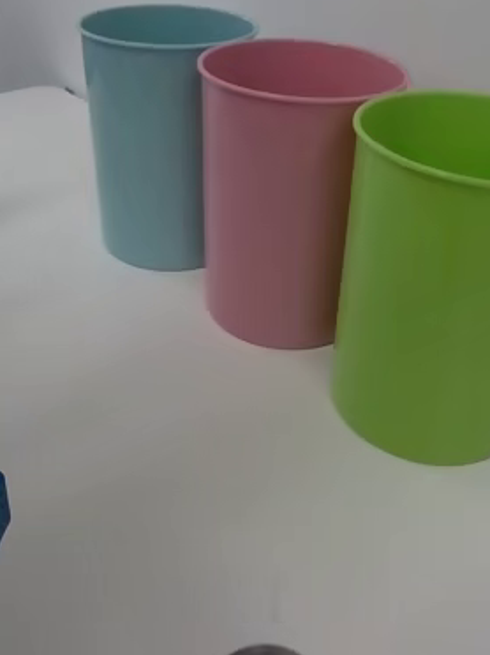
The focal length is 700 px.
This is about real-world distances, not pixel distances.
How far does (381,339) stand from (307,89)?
25.8cm

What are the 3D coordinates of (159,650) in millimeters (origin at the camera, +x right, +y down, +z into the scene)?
(-46, 174, 383)

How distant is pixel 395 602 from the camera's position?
0.411 m

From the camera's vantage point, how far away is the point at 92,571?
1.376 feet

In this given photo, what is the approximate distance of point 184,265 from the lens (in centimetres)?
68.4

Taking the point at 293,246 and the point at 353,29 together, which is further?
the point at 353,29

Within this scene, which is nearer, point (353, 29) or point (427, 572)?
point (427, 572)

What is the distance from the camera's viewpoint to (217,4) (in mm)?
777

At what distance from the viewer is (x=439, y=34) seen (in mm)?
586

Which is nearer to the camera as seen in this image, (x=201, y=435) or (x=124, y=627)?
(x=124, y=627)

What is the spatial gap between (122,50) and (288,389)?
1.007ft

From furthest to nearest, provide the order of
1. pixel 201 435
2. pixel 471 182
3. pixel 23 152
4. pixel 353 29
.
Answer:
pixel 23 152, pixel 353 29, pixel 201 435, pixel 471 182

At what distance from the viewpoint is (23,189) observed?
0.822 m

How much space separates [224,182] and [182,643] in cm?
32.0

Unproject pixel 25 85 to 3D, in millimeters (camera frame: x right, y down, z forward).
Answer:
(-392, -432, 1221)

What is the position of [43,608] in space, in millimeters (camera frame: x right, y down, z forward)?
(-114, 158, 400)

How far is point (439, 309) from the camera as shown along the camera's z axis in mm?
423

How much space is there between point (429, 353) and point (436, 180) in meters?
0.120

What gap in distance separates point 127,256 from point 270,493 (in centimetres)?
31.2

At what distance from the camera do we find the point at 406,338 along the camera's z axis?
17.60 inches

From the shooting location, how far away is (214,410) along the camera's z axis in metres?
0.534

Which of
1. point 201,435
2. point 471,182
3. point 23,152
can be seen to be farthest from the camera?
point 23,152

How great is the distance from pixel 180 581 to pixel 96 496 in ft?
0.281
